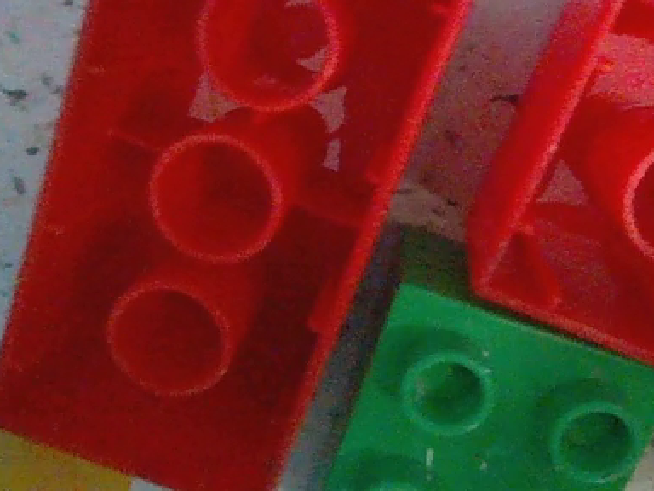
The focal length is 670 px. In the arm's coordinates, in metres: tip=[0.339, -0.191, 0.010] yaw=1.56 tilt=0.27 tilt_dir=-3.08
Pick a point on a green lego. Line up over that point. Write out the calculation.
Green lego: at (486, 447)
Going straight down, the gripper lands at: (409, 416)
Offset right in the image ≈ 0.009 m
Offset up in the image ≈ 0.009 m (measured in the arm's xy plane; from this camera angle, the point appears below the landing spot)
Image right, in the arm's axes = (cos(yaw), sin(yaw)) = (cos(1.56), sin(1.56)) = (0.011, 1.000)
Image up, in the arm's axes = (-sin(yaw), cos(yaw)) = (-1.000, 0.011)
Move = offset right * image right + offset up * image up = 0.009 * (0.011, 1.000) + 0.009 * (-1.000, 0.011) = (-0.009, 0.009) m
Goal = tip + move = (0.339, -0.191) + (-0.009, 0.009) = (0.330, -0.182) m
Distance to move = sqrt((-0.009)^2 + 0.009^2) = 0.013 m
Lined up before the move (within 0.02 m)? 0.013 < 0.02, so yes
